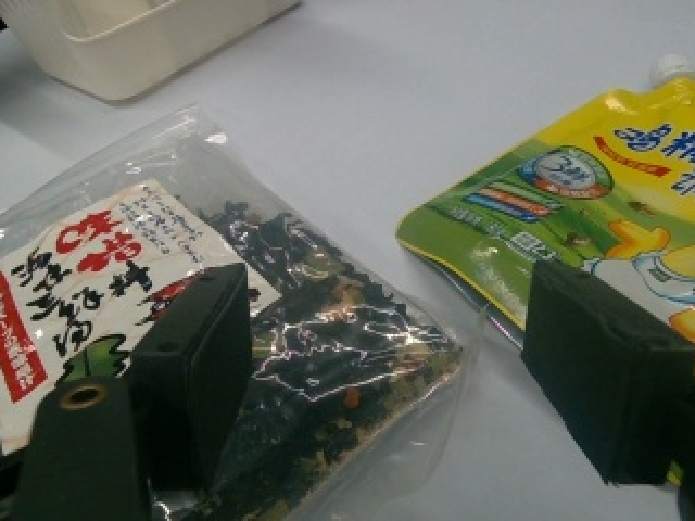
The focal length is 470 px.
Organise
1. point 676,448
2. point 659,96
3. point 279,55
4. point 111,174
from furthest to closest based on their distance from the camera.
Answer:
point 279,55, point 111,174, point 659,96, point 676,448

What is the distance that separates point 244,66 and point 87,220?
200 millimetres

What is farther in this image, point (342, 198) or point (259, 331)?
point (342, 198)

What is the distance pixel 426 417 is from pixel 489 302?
0.153 feet

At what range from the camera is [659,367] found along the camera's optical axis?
0.215ft

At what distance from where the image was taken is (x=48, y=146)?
0.325 metres

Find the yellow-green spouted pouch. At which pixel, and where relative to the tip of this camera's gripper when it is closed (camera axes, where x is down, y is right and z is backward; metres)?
(672, 185), offset (-0.038, 0.129, -0.087)

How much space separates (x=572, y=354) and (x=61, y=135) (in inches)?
14.28

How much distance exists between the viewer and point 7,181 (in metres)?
0.303

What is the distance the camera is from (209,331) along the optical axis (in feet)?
0.248

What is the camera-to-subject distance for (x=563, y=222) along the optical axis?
0.185 meters

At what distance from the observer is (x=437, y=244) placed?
0.196 metres

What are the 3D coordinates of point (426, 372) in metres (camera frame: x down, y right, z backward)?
(0.037, 0.026, -0.157)

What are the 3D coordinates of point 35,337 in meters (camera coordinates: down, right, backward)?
(0.029, -0.116, -0.175)

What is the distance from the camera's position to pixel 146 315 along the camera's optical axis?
171mm

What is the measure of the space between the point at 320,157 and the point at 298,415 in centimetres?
17.0

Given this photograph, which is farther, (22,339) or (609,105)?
(609,105)

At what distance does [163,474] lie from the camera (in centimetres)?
6.9
